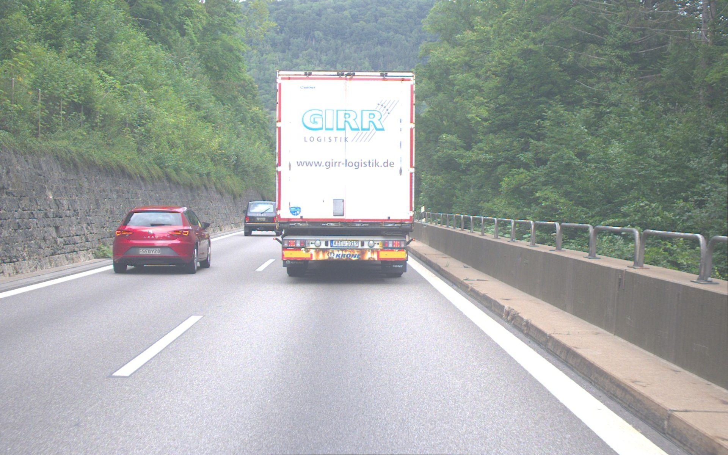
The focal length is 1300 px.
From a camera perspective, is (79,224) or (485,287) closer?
(485,287)

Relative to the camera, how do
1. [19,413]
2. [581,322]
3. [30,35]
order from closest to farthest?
[19,413] < [581,322] < [30,35]

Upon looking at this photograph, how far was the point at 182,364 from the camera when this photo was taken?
39.4ft

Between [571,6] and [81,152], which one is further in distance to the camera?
[571,6]

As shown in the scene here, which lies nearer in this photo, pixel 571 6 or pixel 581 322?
pixel 581 322

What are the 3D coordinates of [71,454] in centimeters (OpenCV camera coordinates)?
(-174, 137, 777)

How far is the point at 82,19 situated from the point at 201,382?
117 feet

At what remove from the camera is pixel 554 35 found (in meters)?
51.5

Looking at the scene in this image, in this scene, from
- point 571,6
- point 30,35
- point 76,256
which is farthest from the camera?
point 571,6

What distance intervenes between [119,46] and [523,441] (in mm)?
41701

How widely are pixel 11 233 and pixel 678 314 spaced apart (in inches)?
655

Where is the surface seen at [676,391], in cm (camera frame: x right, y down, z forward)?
(232, 123, 958)

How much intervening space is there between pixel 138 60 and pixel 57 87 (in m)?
21.8

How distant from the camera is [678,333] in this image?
11.2 meters

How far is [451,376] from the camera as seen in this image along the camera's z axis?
11.4m

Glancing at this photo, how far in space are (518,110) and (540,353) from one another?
40478 mm

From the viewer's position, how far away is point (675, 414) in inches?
339

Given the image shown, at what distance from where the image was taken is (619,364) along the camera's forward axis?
1101 cm

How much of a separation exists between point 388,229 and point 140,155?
67.8ft

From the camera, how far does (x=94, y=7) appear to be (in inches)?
1940

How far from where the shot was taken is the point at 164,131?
49.4m

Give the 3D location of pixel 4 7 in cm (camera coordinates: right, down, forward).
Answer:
(-903, -540, 3283)

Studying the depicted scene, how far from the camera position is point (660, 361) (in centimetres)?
1138
